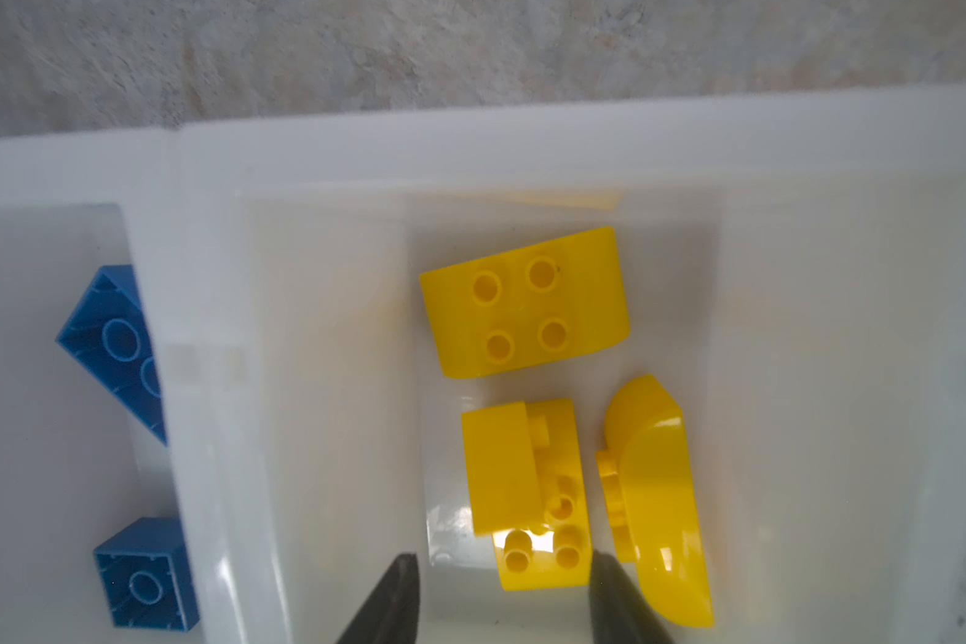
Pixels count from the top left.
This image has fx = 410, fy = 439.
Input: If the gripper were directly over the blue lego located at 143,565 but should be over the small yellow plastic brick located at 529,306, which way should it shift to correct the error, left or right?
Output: right
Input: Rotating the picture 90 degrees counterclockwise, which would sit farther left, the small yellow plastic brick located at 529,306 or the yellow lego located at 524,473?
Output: the small yellow plastic brick
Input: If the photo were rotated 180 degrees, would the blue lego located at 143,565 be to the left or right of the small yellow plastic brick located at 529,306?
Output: right
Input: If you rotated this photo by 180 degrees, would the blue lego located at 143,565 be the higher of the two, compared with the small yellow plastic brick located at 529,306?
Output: yes
